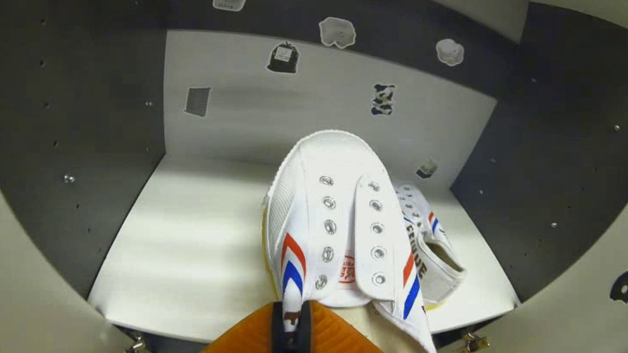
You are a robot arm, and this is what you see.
> How far back from the lens is the point at 491,163? (in cm) Just the number.
39.7
> The point at 358,72: less than 60 cm from camera?
yep
> Depth estimate for the point at 366,351, please. (in cm) Just the number.
8.0
> What's the depth to the point at 448,184? (in cm) Just the number.
49.0
> Any idea how far the point at 366,351 is from the point at 491,163? (in cm) Just the number.
43.3
> In terms of depth, which comes first from the camera: the point at 333,238 or the point at 188,323?
point at 333,238
> How far from the camera would you say the point at 373,163 is? (in cm) Just the number.
18.7
